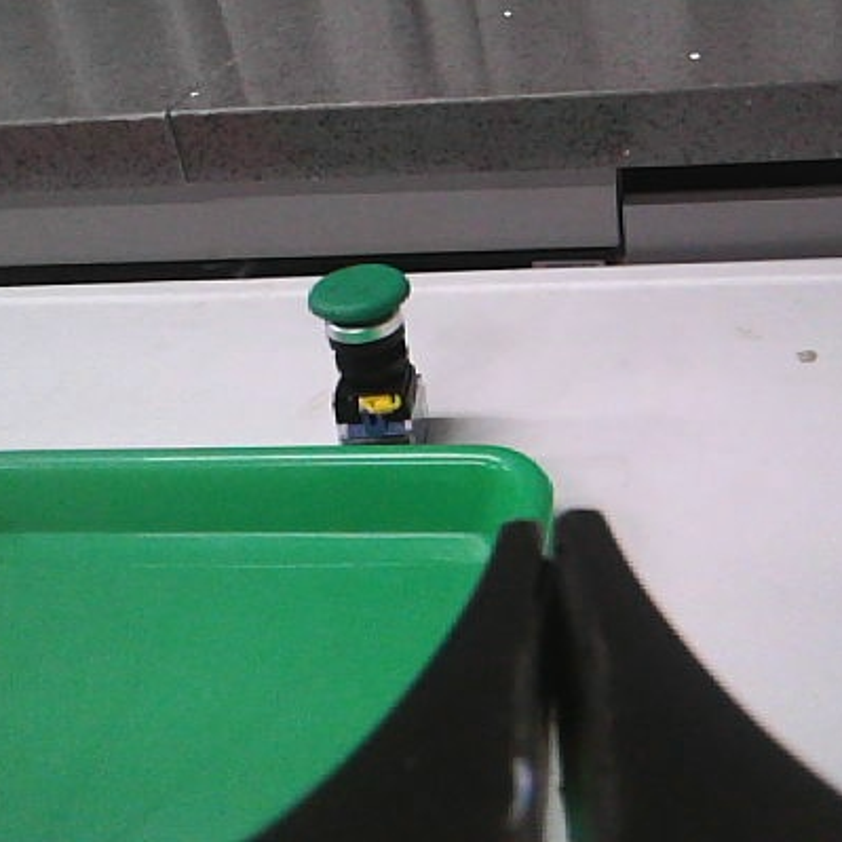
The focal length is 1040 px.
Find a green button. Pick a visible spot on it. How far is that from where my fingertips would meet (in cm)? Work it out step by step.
Where the fingertips would meet: pixel (568, 596), depth ~ 11.7 cm
Green button: pixel (359, 294), depth ~ 38.9 cm
Ahead = object depth - fingertip depth = 38.9 - 11.7 = 27.2 cm
Right of the fingertips ~ -7.1 cm
Down from the fingertips ~ -3.8 cm
Straight-line distance = sqrt(ahead**2 + right**2 + down**2) = sqrt(27.2**2 + (-7.1)**2 + (-3.8)**2) = 28.4 cm
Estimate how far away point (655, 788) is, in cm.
6.5
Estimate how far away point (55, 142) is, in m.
0.54
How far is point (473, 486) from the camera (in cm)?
37.8
